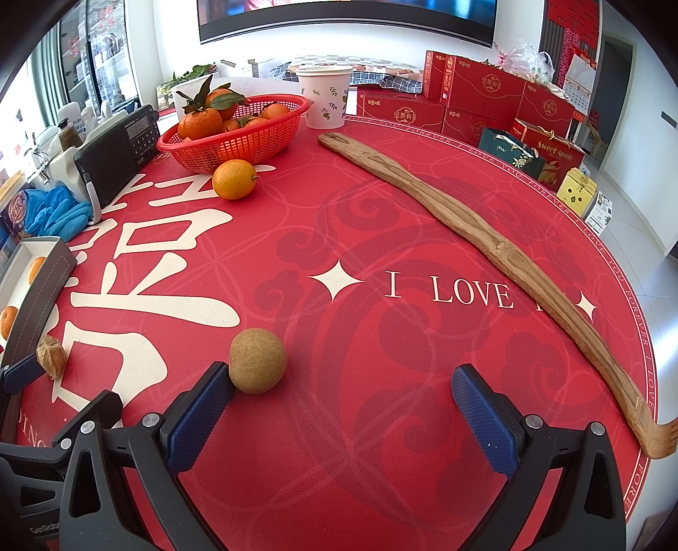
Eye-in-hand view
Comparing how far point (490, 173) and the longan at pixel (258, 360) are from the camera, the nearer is the longan at pixel (258, 360).
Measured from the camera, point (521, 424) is 6.1 centimetres away.
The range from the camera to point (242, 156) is 20.5 centimetres.
